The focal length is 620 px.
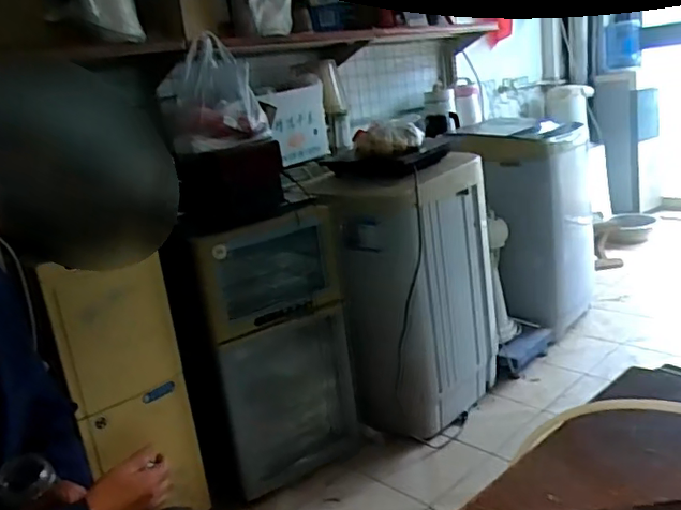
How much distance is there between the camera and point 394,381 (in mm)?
1722

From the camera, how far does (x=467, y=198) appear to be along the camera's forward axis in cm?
185.8

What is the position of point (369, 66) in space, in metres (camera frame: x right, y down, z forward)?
(0.129, -0.837, 2.755)

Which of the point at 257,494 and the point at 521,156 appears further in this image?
the point at 521,156

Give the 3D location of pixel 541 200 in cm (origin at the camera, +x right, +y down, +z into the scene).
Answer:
(73.0, -19.7, 225.9)

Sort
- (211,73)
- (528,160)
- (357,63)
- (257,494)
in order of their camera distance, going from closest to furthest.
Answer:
(211,73), (257,494), (528,160), (357,63)

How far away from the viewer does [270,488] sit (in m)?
1.656

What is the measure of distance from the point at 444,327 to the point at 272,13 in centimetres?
108.7

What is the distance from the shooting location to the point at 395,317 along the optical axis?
1.707m

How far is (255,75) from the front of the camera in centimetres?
215.0

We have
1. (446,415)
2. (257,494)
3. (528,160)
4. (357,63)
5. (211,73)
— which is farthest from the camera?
(357,63)

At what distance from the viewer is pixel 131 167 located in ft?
6.044

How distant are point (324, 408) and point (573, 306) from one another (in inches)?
46.91

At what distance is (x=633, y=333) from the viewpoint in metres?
2.372

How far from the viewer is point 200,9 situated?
1867mm

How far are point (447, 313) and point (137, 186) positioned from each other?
1007mm

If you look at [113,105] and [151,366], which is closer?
[151,366]

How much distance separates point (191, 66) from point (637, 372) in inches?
46.63

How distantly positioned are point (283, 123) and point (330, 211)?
20.03 inches

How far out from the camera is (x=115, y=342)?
1.283m

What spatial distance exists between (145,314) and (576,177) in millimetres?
1806

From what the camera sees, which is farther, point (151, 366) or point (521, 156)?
point (521, 156)

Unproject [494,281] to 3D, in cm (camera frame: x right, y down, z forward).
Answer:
(51.5, 8.8, 207.0)
